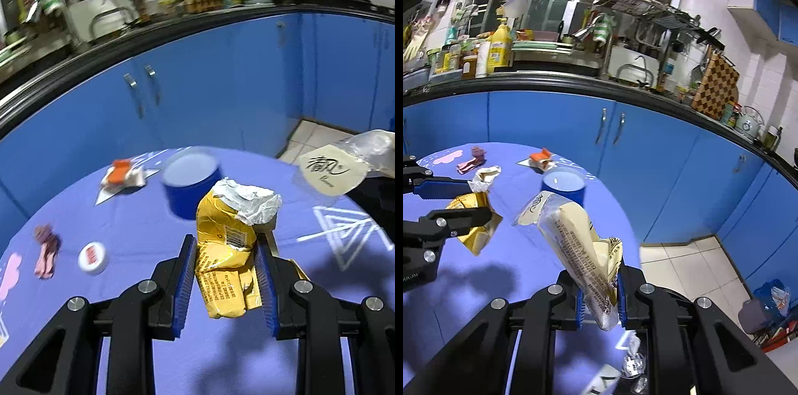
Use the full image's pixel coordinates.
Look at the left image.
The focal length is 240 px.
[request] quick q: the white round lid at (x=94, y=257) farther from cam than the crumpled yellow wrapper at (x=218, y=224)? Yes or no?
[reply] yes
[request] Along the viewing direction, how far away is pixel (x=49, y=44)? (Unit: mm) A rough figure will do.
[reply] 654 mm
[request] Depth order question: does the orange-white wrapper at (x=122, y=174) come after the blue round tin at (x=191, y=181) going away from the camera? Yes or no?
[reply] yes
[request] depth from camera for the purple tablecloth at (x=133, y=232)
(Unit: mm) A rough figure will do.
[reply] 289 mm
[request] Say the depth of pixel (x=370, y=21). (Unit: mm) A rough figure will do.
[reply] 685 mm
[request] From where this photo was taken, how far away is the cream tissue packet at (x=354, y=166)? (Unit: mm) A rough figure will do.
[reply] 94 mm
